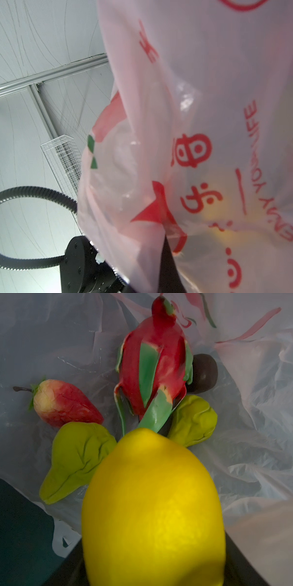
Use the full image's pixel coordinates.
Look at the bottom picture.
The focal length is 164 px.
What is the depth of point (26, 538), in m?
0.168
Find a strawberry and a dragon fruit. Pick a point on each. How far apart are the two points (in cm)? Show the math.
Strawberry: pixel (65, 405), depth ≈ 16.9 cm
Dragon fruit: pixel (156, 364), depth ≈ 17.4 cm
Offset in the image plane ≈ 10.3 cm
Depth offset = 17.4 - 16.9 = 0.5 cm
Distance = √(offset in the image plane² + depth offset²) = √(10.3² + 0.5²) = 10.3 cm
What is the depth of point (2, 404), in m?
0.191
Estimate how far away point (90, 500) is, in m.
0.069
